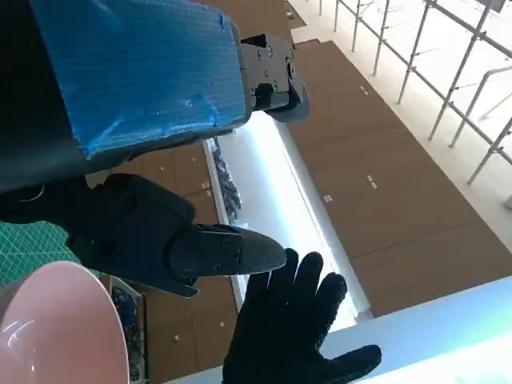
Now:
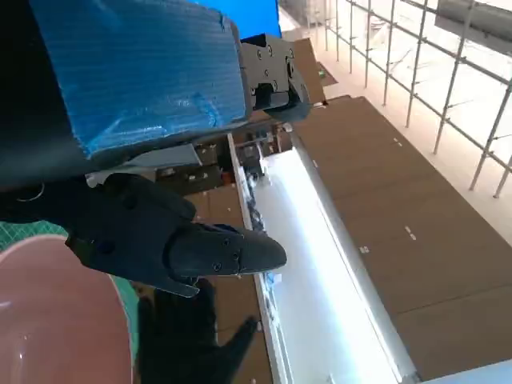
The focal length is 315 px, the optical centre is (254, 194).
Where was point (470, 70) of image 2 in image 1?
[439, 15]
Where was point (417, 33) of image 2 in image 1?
out of view
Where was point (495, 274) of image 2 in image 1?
[445, 219]
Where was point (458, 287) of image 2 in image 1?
[411, 232]
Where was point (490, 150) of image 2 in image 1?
[451, 100]
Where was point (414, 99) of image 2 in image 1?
[383, 45]
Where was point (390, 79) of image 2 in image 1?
[359, 23]
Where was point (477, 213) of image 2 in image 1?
[434, 162]
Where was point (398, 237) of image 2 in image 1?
[360, 186]
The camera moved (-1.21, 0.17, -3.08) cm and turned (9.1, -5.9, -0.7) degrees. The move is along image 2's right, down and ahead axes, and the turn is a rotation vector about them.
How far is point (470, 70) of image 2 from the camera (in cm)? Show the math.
Same point in image 1: (439, 15)
Lens distortion: small
With the camera's turn undone = (439, 15) rotated by (-9.1, 5.9, 0.7) degrees = (471, 69)
Parallax in x = 471 - 470 = 1 px, too small to triangulate
Depth by eye ≈ 272.6 cm
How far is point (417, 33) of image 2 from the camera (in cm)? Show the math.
Same point in image 1: out of view, so can't triangulate
Depth by eye ≈ 317.2 cm
